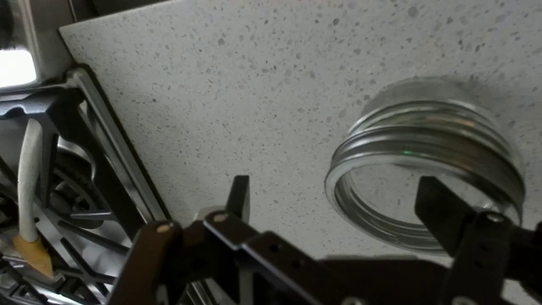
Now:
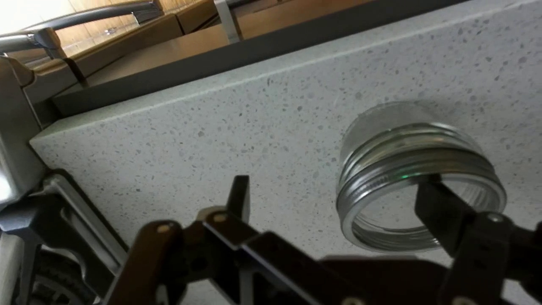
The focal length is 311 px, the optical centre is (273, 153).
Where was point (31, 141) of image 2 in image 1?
[61, 28]
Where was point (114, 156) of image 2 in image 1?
[134, 57]
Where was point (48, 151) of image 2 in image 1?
[75, 41]
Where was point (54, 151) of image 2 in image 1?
[80, 42]
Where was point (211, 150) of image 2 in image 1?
[229, 64]
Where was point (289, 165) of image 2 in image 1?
[313, 96]
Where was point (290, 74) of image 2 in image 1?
out of view
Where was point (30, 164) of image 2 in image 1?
[57, 52]
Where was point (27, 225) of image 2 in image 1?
[44, 110]
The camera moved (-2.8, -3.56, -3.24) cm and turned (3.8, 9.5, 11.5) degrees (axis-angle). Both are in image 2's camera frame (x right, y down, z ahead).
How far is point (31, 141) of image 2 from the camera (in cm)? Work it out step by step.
Same point in image 1: (61, 28)
Lens distortion: small
With the camera's turn undone = (61, 28) rotated by (-3.8, -9.5, -11.5) degrees = (-42, 90)
Parallax in x = -42 - 31 = -73 px
Pixels from centre = -42 - 273 = -315 px
Depth = (focal length * move right - pixels from centre * move ahead) / parallax = (311 * (-2.8) - (-315) * (-3.24)) / (-73) = (-870.8 - 1020.6) / (-73) = -1891.4 / (-73) = 25.9 cm
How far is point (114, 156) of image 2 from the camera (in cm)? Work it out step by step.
Same point in image 1: (134, 57)
Lens distortion: small
With the camera's turn undone = (134, 57) rotated by (-3.8, -9.5, -11.5) degrees = (53, 108)
Parallax in x = 53 - 114 = -61 px
Pixels from centre = 53 - 273 = -220 px
Depth = (focal length * move right - pixels from centre * move ahead) / parallax = (311 * (-2.8) - (-220) * (-3.24)) / (-61) = (-870.8 - 712.8) / (-61) = -1583.6 / (-61) = 26.0 cm
